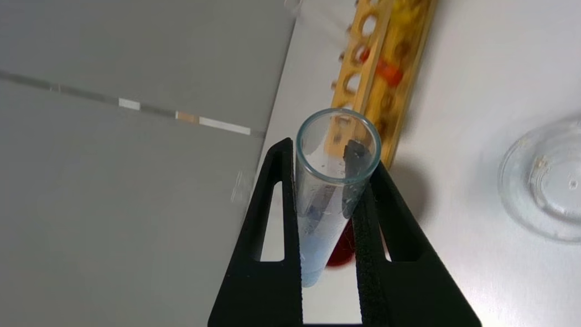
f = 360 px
what is distance of the spot at (563,95) to the camera
a) 45.0 centimetres
b) 30.1 centimetres
-> b
Is the spot at (453,141) nearer to the camera than the spot at (577,216), or the other way round?
a) the spot at (453,141)
b) the spot at (577,216)
-> b
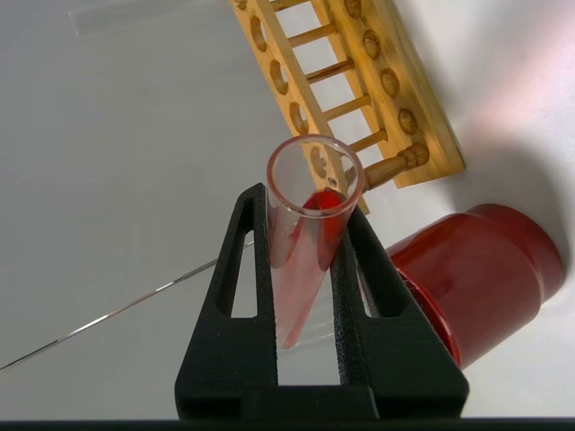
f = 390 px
what is distance of the spot at (12,254) to the camera
a) 36.5 centimetres
b) 16.8 centimetres
-> a
Is the spot at (127,363) nearer to the camera than the dark red cup located at (483,269), or the other way round?
a) the spot at (127,363)
b) the dark red cup located at (483,269)
-> b
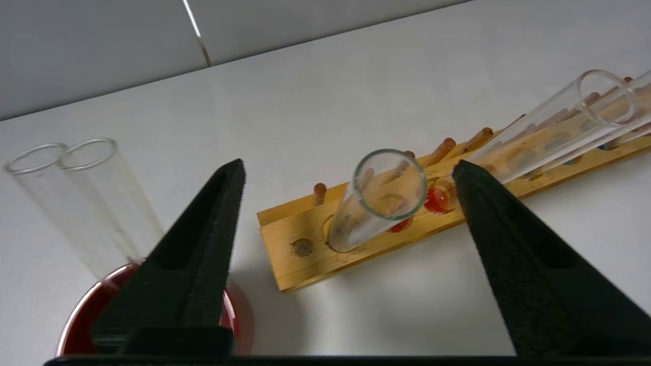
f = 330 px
what is distance of the red liquid located at (442,198) to the camera
a) 88.0 centimetres
b) 192.4 centimetres
c) 40.2 centimetres
d) 18.4 centimetres
-> d
